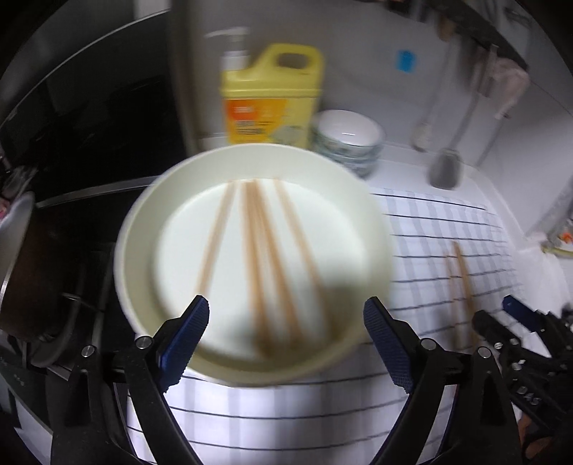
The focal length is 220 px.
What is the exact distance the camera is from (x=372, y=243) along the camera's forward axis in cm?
24.6

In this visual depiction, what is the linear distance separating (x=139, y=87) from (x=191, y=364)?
35.5 centimetres

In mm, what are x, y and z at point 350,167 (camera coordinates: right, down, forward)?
(101, -115, 328)

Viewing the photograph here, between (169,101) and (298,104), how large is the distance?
190 mm

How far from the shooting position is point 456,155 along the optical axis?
1.156ft

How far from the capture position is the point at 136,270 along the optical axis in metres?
0.195

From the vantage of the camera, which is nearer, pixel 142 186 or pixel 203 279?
pixel 203 279

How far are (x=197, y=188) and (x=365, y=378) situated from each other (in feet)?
1.073

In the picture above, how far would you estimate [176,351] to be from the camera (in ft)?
0.235

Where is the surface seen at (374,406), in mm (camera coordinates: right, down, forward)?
(97, 184, 175)

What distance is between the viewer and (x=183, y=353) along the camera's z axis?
77 mm

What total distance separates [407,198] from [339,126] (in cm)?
17.5

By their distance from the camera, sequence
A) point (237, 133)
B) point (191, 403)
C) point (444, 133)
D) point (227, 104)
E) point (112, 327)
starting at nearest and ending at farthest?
point (191, 403) < point (112, 327) < point (227, 104) < point (237, 133) < point (444, 133)

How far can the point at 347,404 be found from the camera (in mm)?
178

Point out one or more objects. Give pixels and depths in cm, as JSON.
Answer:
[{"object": "handle", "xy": [266, 62], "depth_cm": 22.3}, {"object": "cream bowl", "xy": [150, 229], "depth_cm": 23.5}]

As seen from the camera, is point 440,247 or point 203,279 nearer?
point 203,279

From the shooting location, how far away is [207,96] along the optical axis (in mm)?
316

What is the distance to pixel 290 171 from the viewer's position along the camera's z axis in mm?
314
